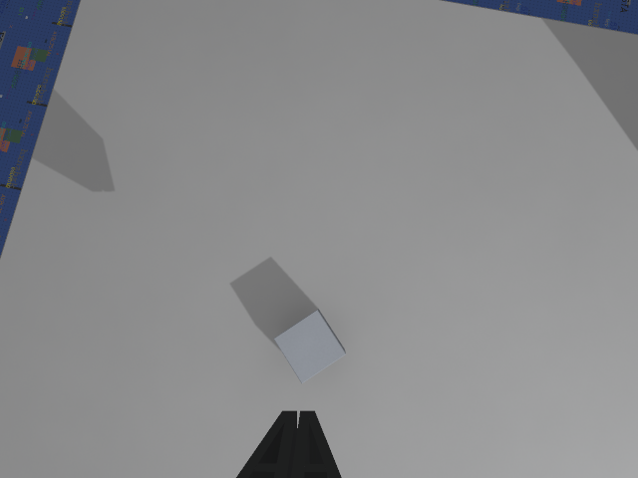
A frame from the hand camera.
Does the spot at <154, 68> appear on the left or right relative to the tool tip?
Answer:
left
I'd like to know the vertical offset, gripper frame, from my fingers' line to the spot at <283, 32>. Roughly is fine.
Answer:
0.15 meters up
what move, relative to the hand itself, reaches the spot at <95, 123>
Roughly is fine.
Answer:
0.11 meters to the left, 0.10 meters up, 0.12 meters forward
Tell me if the spot at <283, 32> is further right than the fingers. Reply YES or NO.
Answer:
NO
how much distance between gripper fingers and the block @ <310, 346>
Roughly is fine.
Answer:
~0.07 meters
How big a vertical shift, in the end effector's frame, aims the gripper at the spot at <154, 68>? Roughly is fine.
Answer:
0.13 meters up
